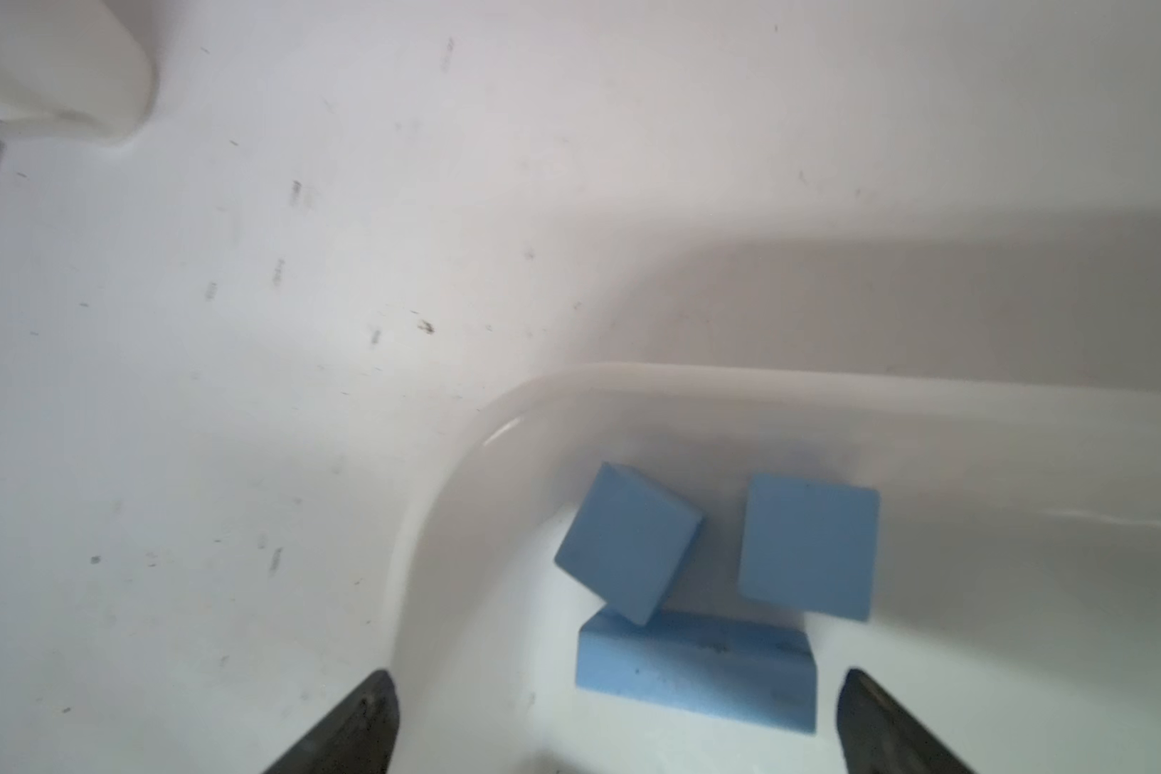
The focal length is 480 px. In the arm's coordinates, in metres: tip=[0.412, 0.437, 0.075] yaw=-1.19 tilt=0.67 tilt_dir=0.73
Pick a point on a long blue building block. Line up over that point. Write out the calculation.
Long blue building block: at (709, 665)
Going straight down, the gripper lands at: (650, 653)
Error right in the picture ≈ 0.015 m
Error up in the picture ≈ -0.001 m
Picture right, in the arm's axes = (cos(yaw), sin(yaw)) = (cos(-1.19), sin(-1.19)) = (0.372, -0.928)
Picture up, in the arm's axes = (-sin(yaw), cos(yaw)) = (0.928, 0.372)
Move = error right × picture right + error up × picture up = 0.015 × (0.372, -0.928) + (-0.001) × (0.928, 0.372) = (0.005, -0.014) m
Target = tip + move = (0.412, 0.437) + (0.005, -0.014) = (0.417, 0.423) m
Distance to move = √(0.005² + (-0.014)²) = 0.015 m
Lined up before the move (within 0.02 m)? 0.015 < 0.02, so yes
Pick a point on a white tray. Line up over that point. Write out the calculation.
White tray: at (1084, 632)
Going straight down, the gripper lands at: (650, 653)
Error right in the picture ≈ 0.108 m
Error up in the picture ≈ 0.006 m
Picture right, in the arm's axes = (cos(yaw), sin(yaw)) = (cos(-1.19), sin(-1.19)) = (0.372, -0.928)
Picture up, in the arm's axes = (-sin(yaw), cos(yaw)) = (0.928, 0.372)
Move = error right × picture right + error up × picture up = 0.108 × (0.372, -0.928) + 0.006 × (0.928, 0.372) = (0.046, -0.098) m
Target = tip + move = (0.412, 0.437) + (0.046, -0.098) = (0.458, 0.339) m
Distance to move = √(0.046² + (-0.098)²) = 0.108 m
Lined up before the move (within 0.02 m)? 0.108 ≥ 0.02, so no
